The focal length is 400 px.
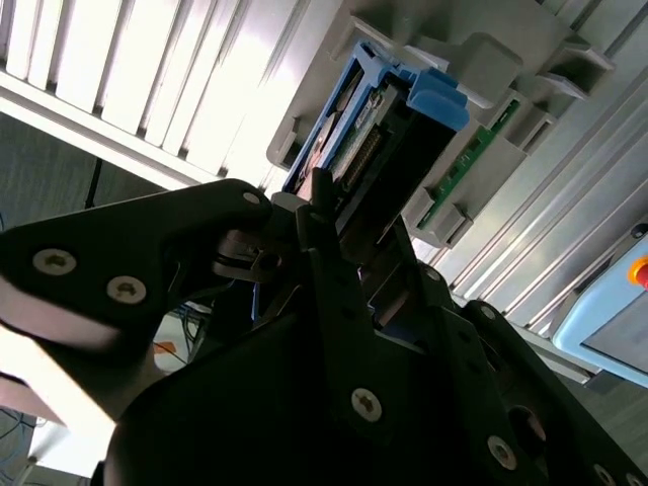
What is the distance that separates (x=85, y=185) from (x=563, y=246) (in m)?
1.32

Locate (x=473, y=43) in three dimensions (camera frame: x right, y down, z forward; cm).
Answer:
(7.5, -9.8, 19.7)

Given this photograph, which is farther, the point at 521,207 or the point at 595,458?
the point at 521,207

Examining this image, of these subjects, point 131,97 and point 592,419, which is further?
point 131,97

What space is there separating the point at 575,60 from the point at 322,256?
32.2cm

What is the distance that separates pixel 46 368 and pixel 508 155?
1.255 feet

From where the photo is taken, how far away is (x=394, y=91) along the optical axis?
0.13 metres

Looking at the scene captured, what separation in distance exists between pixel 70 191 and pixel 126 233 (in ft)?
4.67

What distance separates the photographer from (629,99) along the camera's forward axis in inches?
13.66

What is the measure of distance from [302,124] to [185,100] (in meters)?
0.10

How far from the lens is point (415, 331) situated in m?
0.11

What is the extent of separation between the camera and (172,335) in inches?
55.29

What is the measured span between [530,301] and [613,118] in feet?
0.68

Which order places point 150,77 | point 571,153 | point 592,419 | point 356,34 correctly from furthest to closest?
1. point 571,153
2. point 150,77
3. point 356,34
4. point 592,419

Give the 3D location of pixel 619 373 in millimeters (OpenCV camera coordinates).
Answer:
(356, 159, 477)

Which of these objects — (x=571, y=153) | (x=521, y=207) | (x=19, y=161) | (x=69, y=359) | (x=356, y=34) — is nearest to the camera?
(x=69, y=359)

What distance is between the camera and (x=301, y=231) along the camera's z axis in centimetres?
10.9

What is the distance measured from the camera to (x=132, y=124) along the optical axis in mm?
355

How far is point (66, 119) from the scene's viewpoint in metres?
0.36

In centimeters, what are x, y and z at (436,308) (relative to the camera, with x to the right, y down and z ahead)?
(3.0, 1.8, 10.4)

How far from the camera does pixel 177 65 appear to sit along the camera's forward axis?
13.06 inches

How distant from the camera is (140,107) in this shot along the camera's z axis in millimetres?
348

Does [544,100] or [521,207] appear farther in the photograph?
[521,207]
